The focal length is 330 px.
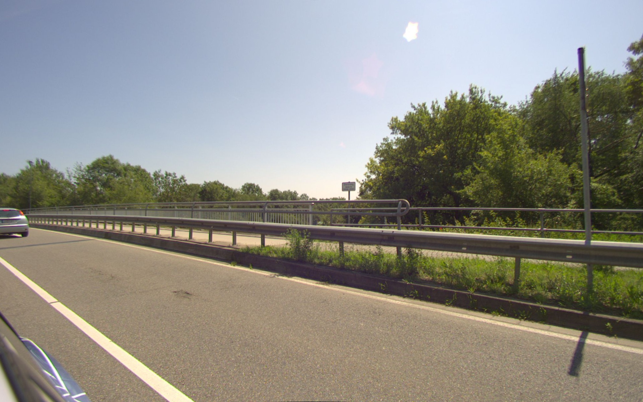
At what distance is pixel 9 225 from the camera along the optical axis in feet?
51.0

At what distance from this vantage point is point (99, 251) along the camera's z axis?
36.5 ft

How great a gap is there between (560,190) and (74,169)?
2238 inches

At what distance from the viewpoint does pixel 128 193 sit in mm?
46135

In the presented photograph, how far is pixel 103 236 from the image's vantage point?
51.5 ft

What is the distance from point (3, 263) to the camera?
8991 mm

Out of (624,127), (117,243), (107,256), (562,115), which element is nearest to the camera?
(107,256)

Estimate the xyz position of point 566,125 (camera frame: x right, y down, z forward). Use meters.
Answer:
(15.19, -4.39, 20.27)

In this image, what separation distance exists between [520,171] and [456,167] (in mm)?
7722

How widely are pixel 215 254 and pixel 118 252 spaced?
153 inches

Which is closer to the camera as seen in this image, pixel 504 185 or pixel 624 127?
pixel 504 185

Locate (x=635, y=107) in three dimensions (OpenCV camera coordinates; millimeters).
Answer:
(18140, -5125, 19025)

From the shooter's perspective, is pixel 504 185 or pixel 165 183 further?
pixel 165 183

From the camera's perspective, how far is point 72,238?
1601 cm

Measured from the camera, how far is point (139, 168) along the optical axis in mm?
52328

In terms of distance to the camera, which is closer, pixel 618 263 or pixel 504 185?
pixel 618 263

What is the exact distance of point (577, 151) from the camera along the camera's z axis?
57.3ft

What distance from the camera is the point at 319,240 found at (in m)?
7.26

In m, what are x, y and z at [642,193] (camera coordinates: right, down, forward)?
(14.41, -0.28, 14.76)

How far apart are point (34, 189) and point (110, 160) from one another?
31.5 ft

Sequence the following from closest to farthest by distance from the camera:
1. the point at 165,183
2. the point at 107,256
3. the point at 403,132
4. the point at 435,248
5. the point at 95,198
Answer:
1. the point at 435,248
2. the point at 107,256
3. the point at 403,132
4. the point at 95,198
5. the point at 165,183

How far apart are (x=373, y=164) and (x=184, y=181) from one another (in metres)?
47.2

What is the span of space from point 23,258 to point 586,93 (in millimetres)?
13534
